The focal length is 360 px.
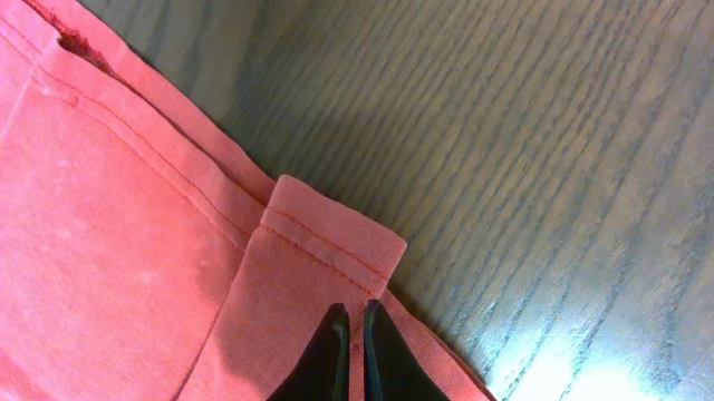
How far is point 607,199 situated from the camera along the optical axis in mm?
119

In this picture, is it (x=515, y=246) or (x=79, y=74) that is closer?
(x=515, y=246)

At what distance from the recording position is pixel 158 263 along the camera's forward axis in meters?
0.144

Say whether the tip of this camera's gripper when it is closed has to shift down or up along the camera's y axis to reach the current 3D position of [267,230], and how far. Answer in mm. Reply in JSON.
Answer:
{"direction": "up", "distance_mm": 23}

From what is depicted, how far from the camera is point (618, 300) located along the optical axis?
117mm

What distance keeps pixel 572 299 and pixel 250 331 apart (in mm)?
114

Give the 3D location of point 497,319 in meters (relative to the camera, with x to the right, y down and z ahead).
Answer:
(0.049, 0.041, 0.123)

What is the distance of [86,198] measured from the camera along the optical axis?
151 mm

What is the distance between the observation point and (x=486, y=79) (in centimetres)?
12.8

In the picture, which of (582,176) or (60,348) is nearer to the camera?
(582,176)

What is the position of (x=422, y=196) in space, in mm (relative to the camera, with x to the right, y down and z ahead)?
(24, -1, 129)

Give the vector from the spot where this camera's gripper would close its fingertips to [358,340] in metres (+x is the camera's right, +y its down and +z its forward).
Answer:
(0.002, 0.015, 0.033)

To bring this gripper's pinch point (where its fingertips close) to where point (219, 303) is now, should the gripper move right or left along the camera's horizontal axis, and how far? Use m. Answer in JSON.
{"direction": "left", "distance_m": 0.052}

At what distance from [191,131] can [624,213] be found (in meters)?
0.160

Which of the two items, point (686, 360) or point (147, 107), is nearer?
point (686, 360)

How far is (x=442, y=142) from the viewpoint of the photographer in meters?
0.129

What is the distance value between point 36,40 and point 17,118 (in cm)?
3.5

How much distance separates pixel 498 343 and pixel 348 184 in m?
0.076

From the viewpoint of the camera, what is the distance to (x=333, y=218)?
131 mm

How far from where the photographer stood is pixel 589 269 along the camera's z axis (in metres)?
0.119

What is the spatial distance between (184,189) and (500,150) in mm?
120

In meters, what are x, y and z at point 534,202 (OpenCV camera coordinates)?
(0.062, 0.001, 0.123)

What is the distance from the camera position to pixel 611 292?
0.118m

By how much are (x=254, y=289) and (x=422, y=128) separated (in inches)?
3.36

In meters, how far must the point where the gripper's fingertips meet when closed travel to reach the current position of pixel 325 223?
0.046
